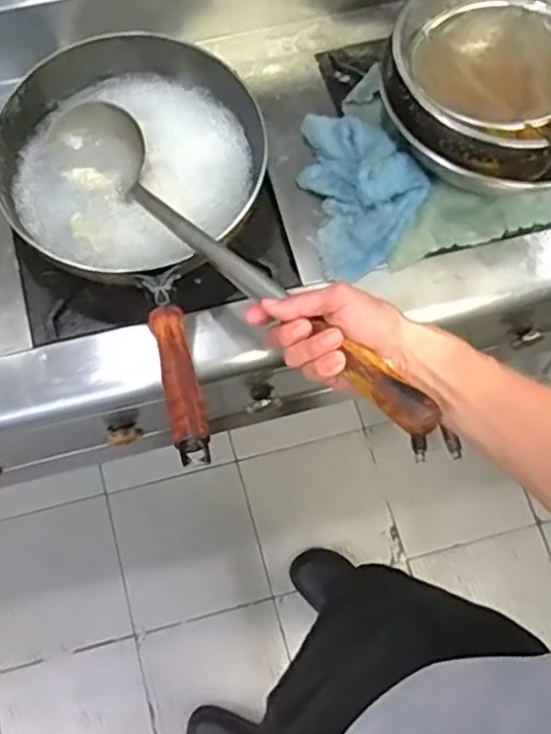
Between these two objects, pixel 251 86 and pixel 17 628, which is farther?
pixel 17 628

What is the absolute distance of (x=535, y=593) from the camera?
55.73 inches

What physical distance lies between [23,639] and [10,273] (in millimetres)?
941

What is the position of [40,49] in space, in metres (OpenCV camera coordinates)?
(-0.313, -0.420, 0.840)

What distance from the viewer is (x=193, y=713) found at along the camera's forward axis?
49.82 inches

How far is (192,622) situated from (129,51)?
111.9 centimetres

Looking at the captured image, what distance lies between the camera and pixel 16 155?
69.1cm

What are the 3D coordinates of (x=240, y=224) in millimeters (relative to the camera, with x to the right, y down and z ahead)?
(-36, -143, 650)

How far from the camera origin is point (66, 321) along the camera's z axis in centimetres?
69.6

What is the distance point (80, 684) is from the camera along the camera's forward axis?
1.313 m

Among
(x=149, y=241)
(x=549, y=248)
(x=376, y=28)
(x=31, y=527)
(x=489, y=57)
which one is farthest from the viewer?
(x=31, y=527)

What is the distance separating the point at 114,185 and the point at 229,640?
3.393ft

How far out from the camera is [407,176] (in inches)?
29.13

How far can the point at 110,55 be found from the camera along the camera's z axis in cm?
69.4

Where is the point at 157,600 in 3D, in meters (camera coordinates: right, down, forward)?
(-0.255, 0.504, 1.379)

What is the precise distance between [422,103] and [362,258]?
17.0cm

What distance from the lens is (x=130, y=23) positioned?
0.842m

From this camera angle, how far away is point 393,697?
1.496 feet

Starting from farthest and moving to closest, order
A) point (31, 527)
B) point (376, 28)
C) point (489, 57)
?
point (31, 527), point (376, 28), point (489, 57)

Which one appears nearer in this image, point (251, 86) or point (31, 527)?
point (251, 86)

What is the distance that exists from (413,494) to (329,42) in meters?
0.971

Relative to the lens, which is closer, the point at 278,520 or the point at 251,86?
the point at 251,86

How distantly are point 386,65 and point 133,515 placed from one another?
104.0 cm
